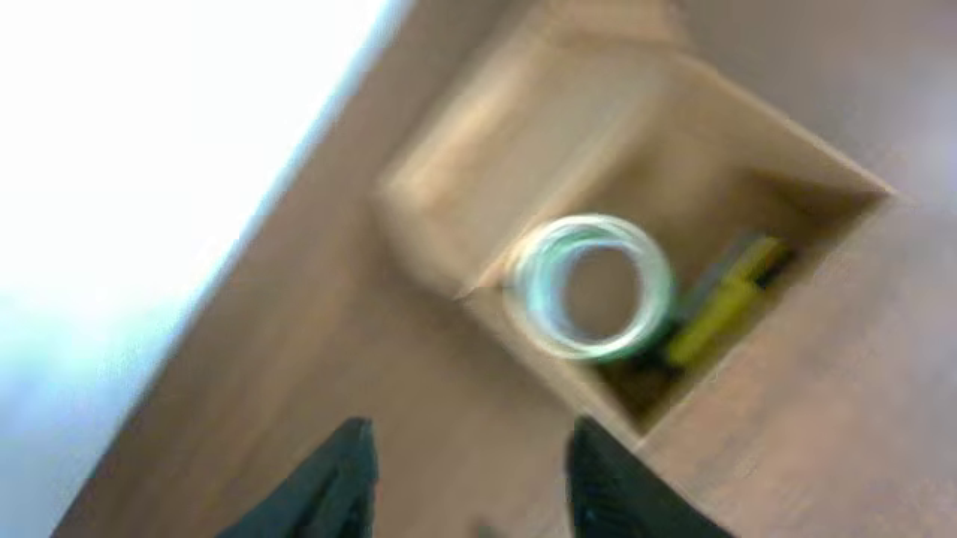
> What forward distance along the gripper's axis separates the fingertips from the container at x=778, y=157?
about 25.2 centimetres
> Work out how far left or right the roll at x=592, y=287 is from the claw.
right by 9.3 centimetres
> how far forward along the gripper's pointing direction is the roll at x=592, y=287 relative to the finger tips
about 28.2 centimetres
> Side offset from my fingertips to the container at x=778, y=157?
right by 20.0 centimetres
